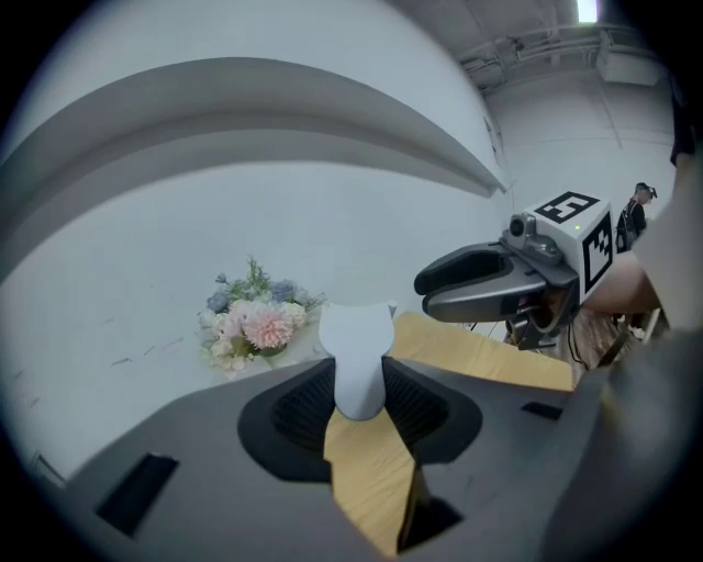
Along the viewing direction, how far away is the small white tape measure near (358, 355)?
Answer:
10.4cm
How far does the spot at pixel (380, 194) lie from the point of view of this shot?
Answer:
53.3cm
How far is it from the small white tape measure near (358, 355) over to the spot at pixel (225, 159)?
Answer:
45.9cm
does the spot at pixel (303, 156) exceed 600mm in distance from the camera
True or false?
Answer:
false
